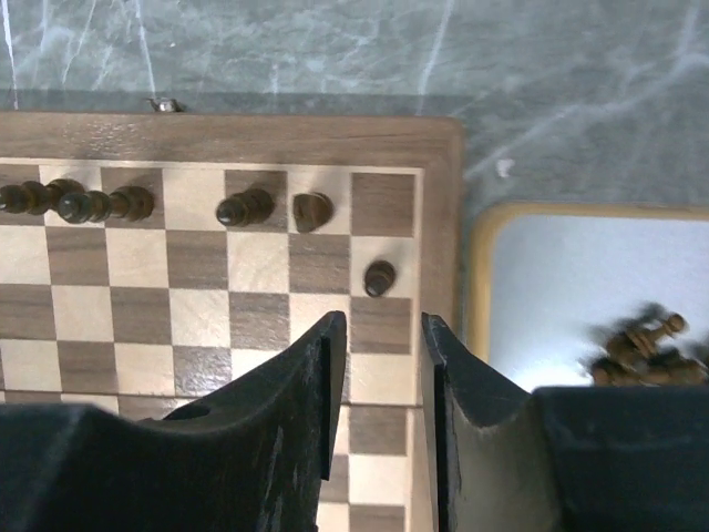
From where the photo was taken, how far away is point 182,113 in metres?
0.236

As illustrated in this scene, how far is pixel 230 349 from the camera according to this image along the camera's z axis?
0.254 metres

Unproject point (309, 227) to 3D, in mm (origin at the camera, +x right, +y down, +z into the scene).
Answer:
(-18, -16, 202)

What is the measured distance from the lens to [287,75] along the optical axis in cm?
25.0

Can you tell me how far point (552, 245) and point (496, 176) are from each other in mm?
47

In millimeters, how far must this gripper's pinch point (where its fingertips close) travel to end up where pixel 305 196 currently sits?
76

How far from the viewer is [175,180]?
0.242m

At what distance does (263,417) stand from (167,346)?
0.204 m

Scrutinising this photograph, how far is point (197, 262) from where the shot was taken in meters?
0.248

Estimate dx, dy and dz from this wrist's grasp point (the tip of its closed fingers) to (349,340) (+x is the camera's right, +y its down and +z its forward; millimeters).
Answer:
(-11, 20, 96)

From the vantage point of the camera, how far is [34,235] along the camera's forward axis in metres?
0.256

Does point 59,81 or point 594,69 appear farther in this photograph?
point 59,81

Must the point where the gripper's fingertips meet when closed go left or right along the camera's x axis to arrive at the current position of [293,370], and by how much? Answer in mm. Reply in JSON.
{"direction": "left", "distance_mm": 21}

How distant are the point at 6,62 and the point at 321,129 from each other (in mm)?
175

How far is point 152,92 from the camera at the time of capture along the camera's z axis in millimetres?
260

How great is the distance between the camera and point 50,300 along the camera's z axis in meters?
0.261

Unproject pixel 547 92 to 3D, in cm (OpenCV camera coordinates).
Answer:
(9.8, -8.8, 23.5)

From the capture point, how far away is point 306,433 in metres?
0.095

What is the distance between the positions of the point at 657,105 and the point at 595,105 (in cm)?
3.2

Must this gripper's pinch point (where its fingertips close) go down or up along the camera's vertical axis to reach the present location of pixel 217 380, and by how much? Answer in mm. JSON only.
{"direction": "down", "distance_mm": 42}

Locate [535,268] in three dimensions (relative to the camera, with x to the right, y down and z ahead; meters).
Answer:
(0.097, 0.001, 0.249)

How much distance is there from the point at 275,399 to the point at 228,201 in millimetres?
133

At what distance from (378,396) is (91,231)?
0.545ft

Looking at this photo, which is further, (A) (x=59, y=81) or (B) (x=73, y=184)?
(A) (x=59, y=81)
